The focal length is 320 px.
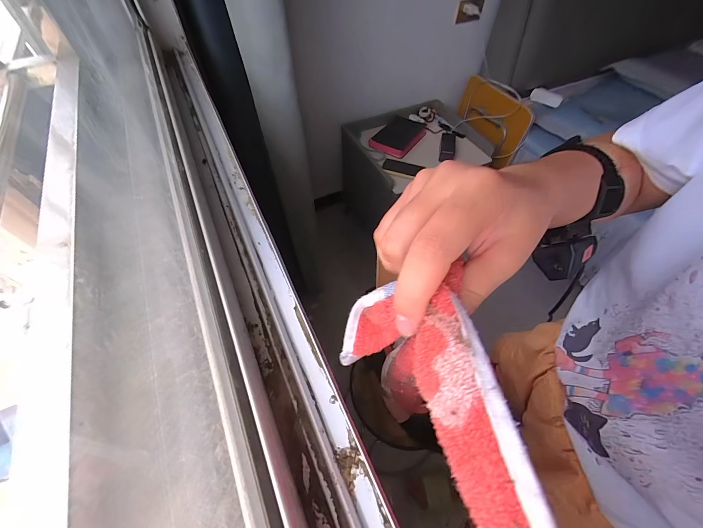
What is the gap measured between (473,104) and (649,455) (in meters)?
1.426

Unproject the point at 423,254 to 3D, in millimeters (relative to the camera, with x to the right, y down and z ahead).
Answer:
(30, -4, 129)

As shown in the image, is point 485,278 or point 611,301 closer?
point 485,278

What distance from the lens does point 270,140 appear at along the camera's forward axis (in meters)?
0.779

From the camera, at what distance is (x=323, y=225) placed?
1235mm

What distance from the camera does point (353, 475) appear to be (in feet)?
0.653

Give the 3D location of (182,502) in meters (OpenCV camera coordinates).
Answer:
(-0.106, 0.149, 0.197)

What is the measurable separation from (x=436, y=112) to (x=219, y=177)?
1209 millimetres

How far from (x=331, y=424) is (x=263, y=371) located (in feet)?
0.214

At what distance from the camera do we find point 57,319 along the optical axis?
23.7 cm

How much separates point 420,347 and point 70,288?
283 millimetres

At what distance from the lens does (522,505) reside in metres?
0.094

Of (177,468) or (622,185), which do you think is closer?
(177,468)

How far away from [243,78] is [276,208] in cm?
41.1

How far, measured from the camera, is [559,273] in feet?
0.879

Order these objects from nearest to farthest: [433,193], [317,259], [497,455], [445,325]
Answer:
1. [497,455]
2. [445,325]
3. [433,193]
4. [317,259]

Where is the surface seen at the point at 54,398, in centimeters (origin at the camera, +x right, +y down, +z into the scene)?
(-19.2, 8.7, 20.5)

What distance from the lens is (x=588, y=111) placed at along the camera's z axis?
1.261 metres

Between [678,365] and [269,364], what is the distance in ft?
0.990

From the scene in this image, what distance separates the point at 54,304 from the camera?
24.3 centimetres

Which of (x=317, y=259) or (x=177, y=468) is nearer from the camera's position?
(x=177, y=468)

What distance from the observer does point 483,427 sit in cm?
10.8

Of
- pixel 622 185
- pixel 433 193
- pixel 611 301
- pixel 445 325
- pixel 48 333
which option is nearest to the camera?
pixel 445 325
